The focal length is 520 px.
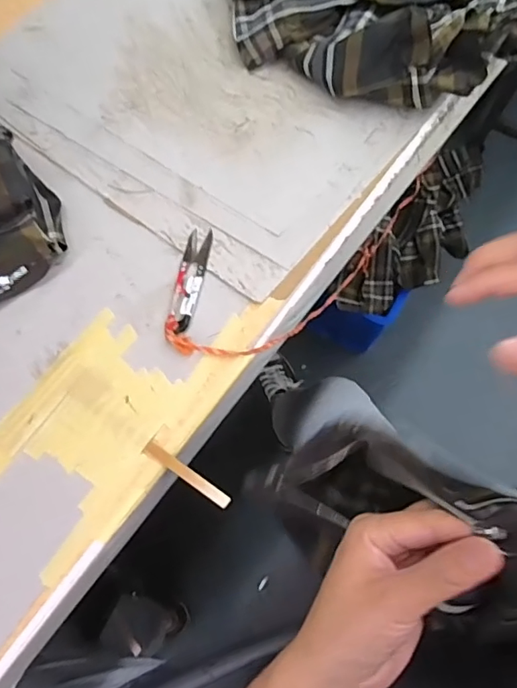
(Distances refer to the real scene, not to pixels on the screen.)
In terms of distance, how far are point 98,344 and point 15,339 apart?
0.241 feet

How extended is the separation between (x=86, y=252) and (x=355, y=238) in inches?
9.79

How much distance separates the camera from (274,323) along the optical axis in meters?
0.449

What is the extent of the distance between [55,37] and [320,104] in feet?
1.015

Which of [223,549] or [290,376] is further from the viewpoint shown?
[290,376]

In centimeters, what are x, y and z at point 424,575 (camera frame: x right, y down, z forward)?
(7.9, 11.1, 23.9)

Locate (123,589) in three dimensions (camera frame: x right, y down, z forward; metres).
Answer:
(-0.178, 0.324, 0.653)

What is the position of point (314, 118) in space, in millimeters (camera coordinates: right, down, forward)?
(55, -222, 533)

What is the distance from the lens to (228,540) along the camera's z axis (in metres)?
1.023

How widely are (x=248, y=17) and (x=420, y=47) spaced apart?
19.6cm

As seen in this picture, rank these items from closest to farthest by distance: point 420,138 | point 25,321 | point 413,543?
point 413,543
point 25,321
point 420,138

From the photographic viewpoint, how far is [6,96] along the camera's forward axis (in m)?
0.555

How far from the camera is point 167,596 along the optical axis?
950 mm

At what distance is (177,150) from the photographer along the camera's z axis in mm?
524

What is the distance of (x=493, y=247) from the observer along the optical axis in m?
0.283

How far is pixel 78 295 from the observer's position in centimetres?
46.1

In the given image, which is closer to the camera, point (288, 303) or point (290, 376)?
point (288, 303)

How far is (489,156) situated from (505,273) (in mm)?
1269

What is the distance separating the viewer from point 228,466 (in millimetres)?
1037

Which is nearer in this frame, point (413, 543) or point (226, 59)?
point (413, 543)

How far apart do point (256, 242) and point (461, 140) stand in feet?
3.426

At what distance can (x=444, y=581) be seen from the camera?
236 mm

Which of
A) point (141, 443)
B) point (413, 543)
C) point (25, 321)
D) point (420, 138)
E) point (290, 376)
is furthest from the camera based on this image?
point (290, 376)
